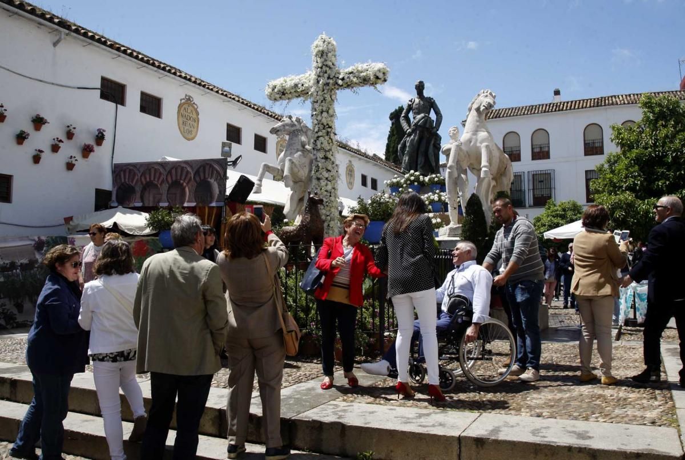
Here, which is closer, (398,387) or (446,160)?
(398,387)

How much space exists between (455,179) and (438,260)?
3700 mm

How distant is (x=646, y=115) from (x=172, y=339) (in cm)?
2390

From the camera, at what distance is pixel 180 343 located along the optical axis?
361cm

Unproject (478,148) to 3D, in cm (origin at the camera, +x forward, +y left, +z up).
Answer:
(1157, -269, 161)

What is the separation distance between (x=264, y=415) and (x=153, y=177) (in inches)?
470

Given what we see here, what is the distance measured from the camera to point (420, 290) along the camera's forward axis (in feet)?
15.4

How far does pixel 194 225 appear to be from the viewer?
12.6 ft

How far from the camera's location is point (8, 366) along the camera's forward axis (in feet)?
21.9

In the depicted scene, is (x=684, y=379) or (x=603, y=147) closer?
(x=684, y=379)

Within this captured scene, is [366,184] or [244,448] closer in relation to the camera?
[244,448]

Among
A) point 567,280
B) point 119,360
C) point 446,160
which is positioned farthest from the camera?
point 567,280

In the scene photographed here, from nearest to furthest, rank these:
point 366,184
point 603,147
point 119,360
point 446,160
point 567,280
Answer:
point 119,360 → point 446,160 → point 567,280 → point 366,184 → point 603,147

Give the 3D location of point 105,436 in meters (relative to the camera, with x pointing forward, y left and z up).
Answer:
(4.44, 1.80, -1.57)

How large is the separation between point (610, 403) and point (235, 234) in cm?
316

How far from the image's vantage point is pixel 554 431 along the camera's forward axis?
3703mm

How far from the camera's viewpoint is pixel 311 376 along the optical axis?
590cm

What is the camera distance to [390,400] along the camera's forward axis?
485cm

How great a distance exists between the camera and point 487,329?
5.50 meters

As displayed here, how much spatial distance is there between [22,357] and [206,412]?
413 centimetres

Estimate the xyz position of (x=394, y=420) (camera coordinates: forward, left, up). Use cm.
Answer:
(413, -37, -135)

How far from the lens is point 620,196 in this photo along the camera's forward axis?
21531 millimetres

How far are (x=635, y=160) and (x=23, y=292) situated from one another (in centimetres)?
2121
